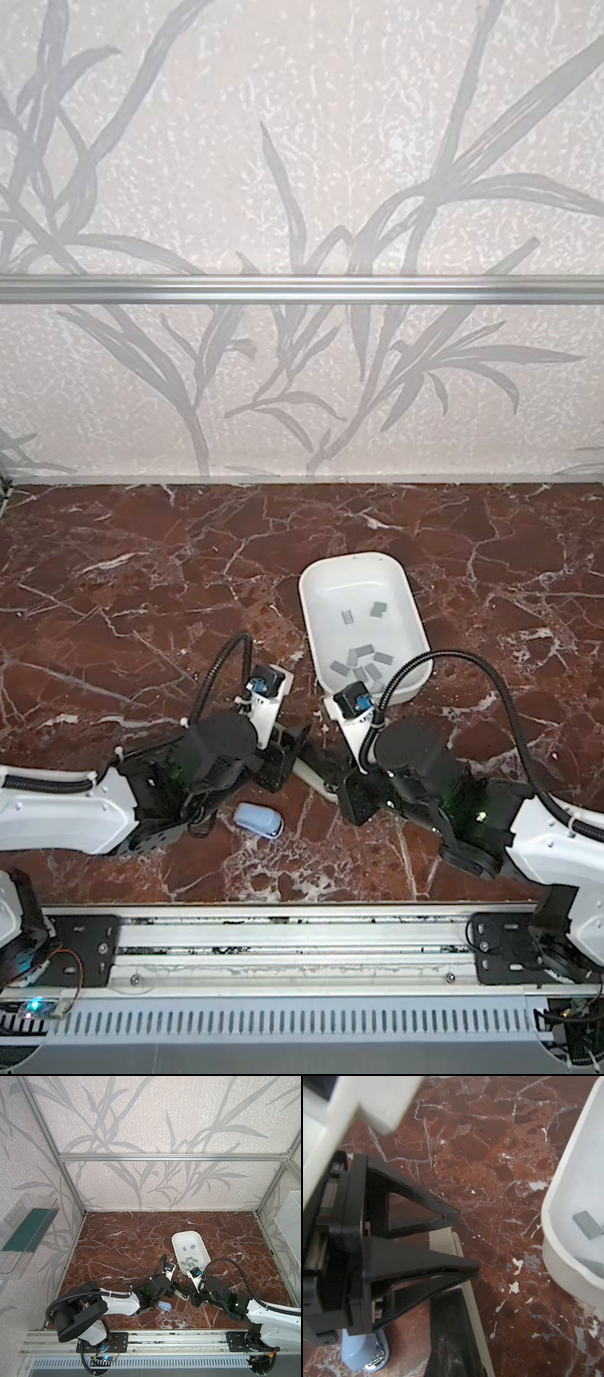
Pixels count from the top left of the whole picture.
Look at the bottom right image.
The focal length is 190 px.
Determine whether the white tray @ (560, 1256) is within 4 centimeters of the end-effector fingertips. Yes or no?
no
